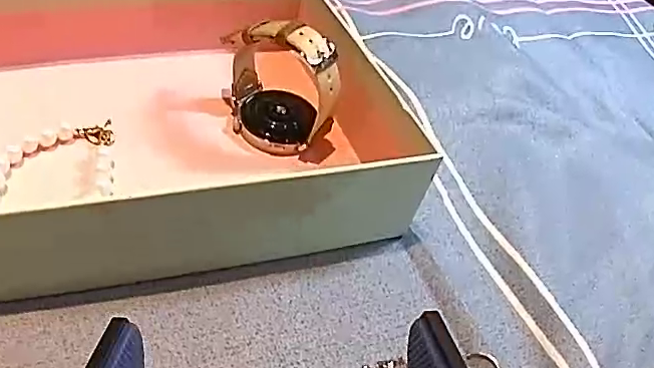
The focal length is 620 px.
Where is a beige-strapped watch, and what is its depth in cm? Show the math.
Pixel: (275, 120)
Edges: (279, 19), (290, 155)
Size in pixels = sqrt((290 - 279)^2 + (155 - 19)^2) = 136 px
Actual size: about 6.4 cm
Depth = focal length * actual size / size in pixels = 620 * 6.4 / 136 = 29.2 cm
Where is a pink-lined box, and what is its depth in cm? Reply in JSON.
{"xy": [135, 56], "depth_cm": 32.9}
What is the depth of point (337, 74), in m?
0.28
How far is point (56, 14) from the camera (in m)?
0.29
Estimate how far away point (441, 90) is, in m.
0.35
